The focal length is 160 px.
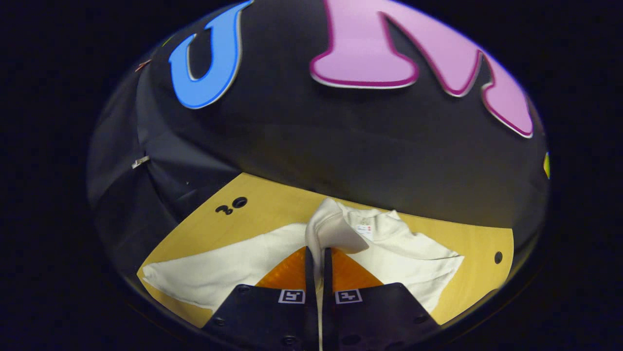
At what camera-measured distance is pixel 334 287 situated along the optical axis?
0.07m

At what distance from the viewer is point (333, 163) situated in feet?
0.99

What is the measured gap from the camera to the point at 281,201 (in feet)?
1.42

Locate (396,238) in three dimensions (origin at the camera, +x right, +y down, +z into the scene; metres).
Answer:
(0.185, 0.146, 0.283)

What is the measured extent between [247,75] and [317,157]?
21.6 cm

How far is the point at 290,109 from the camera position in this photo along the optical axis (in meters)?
0.22

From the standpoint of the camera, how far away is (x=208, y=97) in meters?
0.21

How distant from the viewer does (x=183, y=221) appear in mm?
359

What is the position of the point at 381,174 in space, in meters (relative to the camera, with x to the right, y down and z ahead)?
(0.132, -0.012, 0.278)

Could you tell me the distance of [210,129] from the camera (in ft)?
1.07

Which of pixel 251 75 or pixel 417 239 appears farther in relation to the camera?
pixel 417 239

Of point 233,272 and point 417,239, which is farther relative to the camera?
point 417,239

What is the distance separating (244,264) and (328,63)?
40.3cm

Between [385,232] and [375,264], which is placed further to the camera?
[385,232]

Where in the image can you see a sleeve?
[331,229]

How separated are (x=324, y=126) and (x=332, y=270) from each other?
219mm

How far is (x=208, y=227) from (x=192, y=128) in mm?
324

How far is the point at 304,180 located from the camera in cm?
39.7
